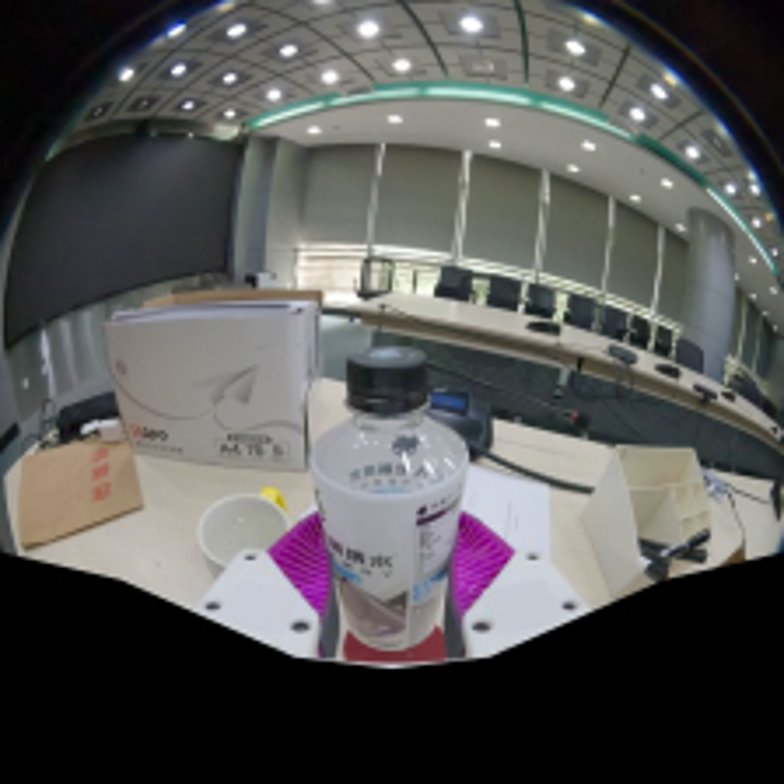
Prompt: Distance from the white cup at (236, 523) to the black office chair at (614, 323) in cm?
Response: Estimated: 510.7 centimeters.

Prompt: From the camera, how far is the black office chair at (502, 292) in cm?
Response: Roughly 420.4 centimeters.

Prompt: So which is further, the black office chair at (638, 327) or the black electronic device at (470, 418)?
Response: Farther: the black office chair

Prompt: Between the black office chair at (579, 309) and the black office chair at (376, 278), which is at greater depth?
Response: I think the black office chair at (376, 278).

